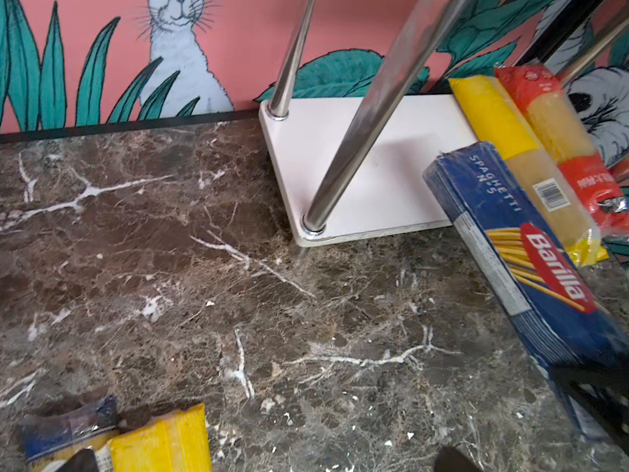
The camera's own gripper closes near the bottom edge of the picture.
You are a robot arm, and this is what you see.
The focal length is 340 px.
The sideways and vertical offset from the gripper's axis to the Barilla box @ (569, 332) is 25.6 centimetres right and 8.1 centimetres down.
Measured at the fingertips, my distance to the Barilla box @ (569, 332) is 31.5 centimetres.
